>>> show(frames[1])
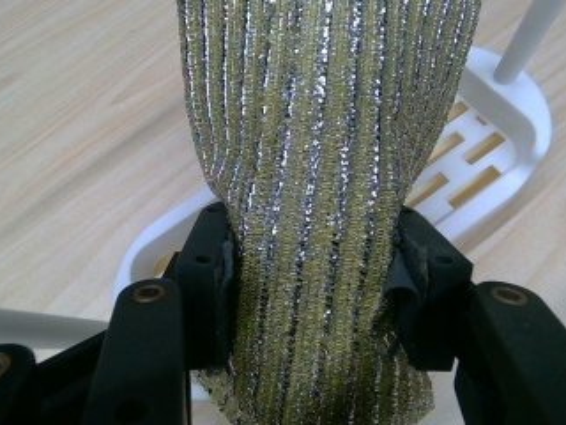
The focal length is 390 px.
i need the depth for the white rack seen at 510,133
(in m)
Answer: 0.140
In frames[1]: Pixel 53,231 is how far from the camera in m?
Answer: 0.172
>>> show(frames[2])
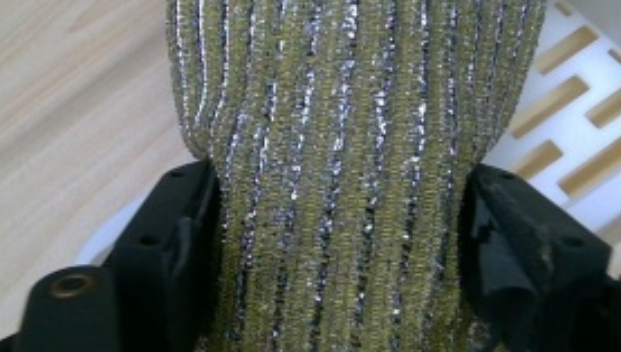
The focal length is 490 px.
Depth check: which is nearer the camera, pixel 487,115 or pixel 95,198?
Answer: pixel 487,115
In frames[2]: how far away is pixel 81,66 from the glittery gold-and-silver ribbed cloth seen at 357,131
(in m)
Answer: 0.125
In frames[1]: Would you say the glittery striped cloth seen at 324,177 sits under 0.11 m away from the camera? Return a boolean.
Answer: true
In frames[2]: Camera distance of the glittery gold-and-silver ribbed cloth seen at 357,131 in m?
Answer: 0.079
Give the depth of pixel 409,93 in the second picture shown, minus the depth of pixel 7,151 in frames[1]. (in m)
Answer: -0.112
